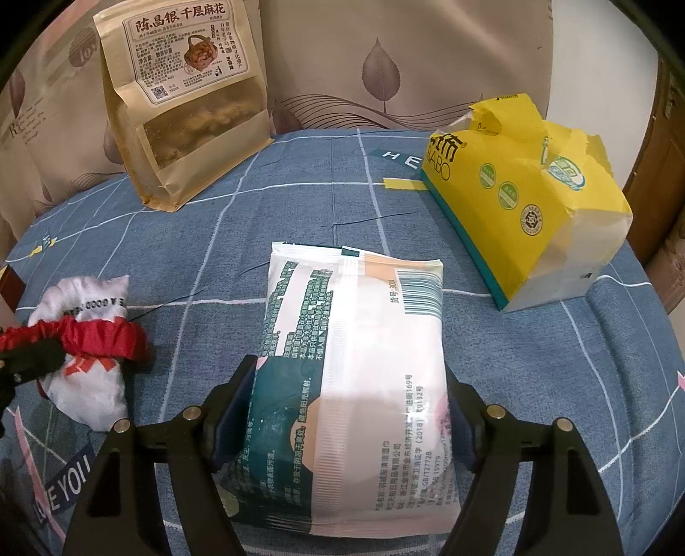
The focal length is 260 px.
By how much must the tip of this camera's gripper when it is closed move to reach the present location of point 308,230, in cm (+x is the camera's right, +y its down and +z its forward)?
(-2.4, -7.8, 5.0)

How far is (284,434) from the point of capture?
73 mm

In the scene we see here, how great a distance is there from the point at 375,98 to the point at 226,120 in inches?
7.99

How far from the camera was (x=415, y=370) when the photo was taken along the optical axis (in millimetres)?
85

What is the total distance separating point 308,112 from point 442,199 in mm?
243

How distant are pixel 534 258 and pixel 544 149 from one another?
5.7cm

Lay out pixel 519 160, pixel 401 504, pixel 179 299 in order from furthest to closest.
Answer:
pixel 179 299 → pixel 519 160 → pixel 401 504

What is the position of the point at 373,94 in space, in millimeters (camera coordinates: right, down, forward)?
(43, -268, 287)

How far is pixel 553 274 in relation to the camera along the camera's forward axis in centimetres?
11.2

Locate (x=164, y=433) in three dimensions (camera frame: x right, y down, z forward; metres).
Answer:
(-0.056, 0.046, 0.060)

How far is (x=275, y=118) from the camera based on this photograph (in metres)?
0.30

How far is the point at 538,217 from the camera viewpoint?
3.83 inches

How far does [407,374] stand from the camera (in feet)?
0.28

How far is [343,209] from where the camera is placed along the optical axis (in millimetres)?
194

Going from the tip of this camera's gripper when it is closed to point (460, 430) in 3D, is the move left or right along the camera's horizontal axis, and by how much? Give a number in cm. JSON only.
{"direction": "right", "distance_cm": 3.7}

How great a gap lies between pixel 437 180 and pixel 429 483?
8.05 inches

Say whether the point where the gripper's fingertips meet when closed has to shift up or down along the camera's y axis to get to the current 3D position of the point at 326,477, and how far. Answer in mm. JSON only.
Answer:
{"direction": "down", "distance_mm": 21}

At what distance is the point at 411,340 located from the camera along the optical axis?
9.2 cm

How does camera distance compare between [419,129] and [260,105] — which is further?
[419,129]

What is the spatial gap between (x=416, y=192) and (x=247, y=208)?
14.3 centimetres

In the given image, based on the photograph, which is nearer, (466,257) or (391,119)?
(466,257)

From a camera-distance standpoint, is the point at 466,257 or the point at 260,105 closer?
the point at 466,257

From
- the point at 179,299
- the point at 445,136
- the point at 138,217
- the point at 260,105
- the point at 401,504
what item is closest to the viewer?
the point at 401,504

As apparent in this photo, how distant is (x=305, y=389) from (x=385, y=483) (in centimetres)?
4.0

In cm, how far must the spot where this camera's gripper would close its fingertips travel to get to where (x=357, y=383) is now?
4.8

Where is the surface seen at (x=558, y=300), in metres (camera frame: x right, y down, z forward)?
(0.148, 0.007, 0.135)

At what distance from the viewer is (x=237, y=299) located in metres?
0.14
